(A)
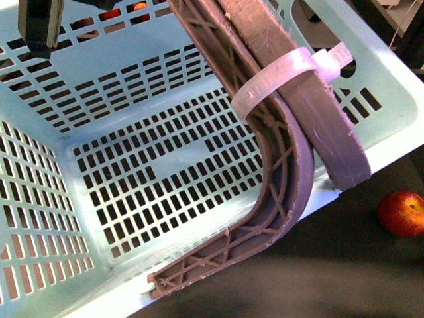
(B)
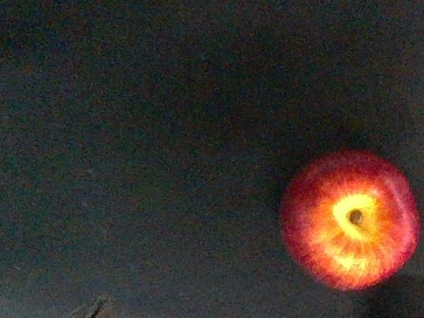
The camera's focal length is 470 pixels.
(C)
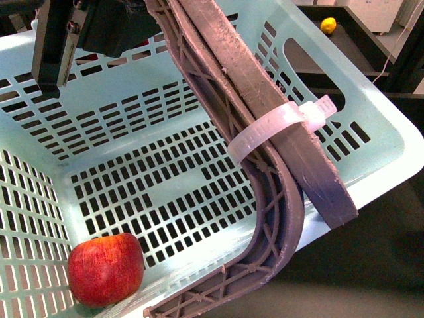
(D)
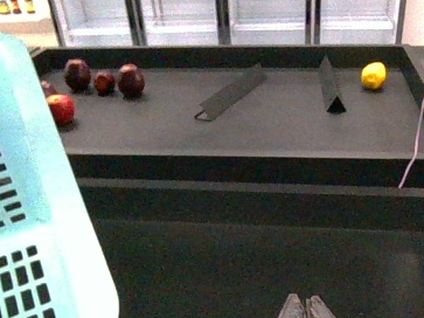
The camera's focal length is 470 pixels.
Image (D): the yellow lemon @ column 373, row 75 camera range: 123.9 cm.
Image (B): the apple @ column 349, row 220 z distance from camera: 24.8 cm.
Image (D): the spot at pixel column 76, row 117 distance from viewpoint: 124.1 cm.
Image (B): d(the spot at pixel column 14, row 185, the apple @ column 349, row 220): 21.9 cm.
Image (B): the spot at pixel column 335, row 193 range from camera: 25.3 cm.
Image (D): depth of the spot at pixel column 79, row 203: 25.0 cm.
